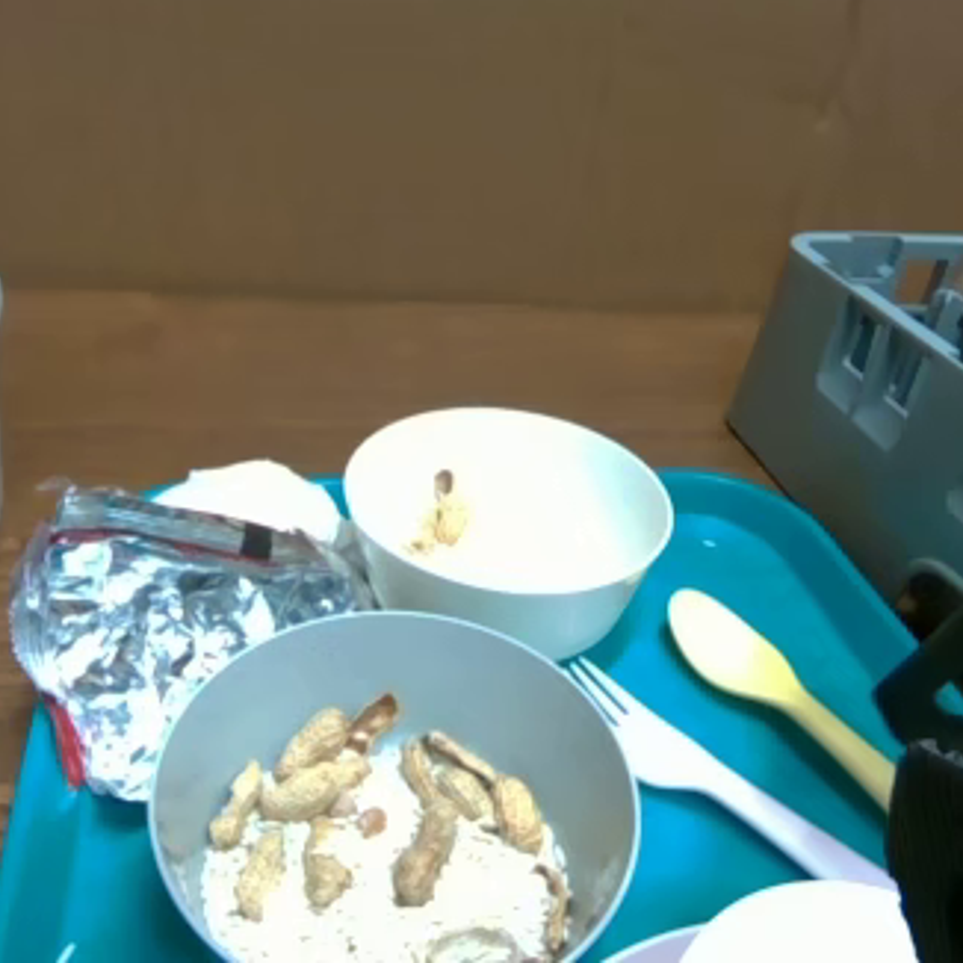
> Looking at this frame, how far are the fingertips from the pale yellow spoon located at (x=725, y=651)? Use inches. Tell me briefly.
Roughly 10.6 inches.
> I need the approach-axis distance from the fingertips to the scrap-filled bowl located at (x=477, y=686). Use inches. Tell me briefly.
6.0 inches along the approach axis.
> how far left right up down to get on the teal tray located at (x=84, y=902)
Use inches. Tell me briefly.
Roughly 3.6 inches left and 5.8 inches down.
> Could you estimate how far the teal tray located at (x=84, y=902) is from the camera? Use inches. Answer in a sentence.
It's 9.9 inches away.
> How far off is the foil wrapper located at (x=155, y=589) from the hand's fingertips? Use inches. Tell me briefly.
Roughly 8.4 inches.
> Left or right of the claw is the scrap-filled bowl located at (x=477, y=686)? Answer in a sentence.
For the scrap-filled bowl located at (x=477, y=686), it's right.
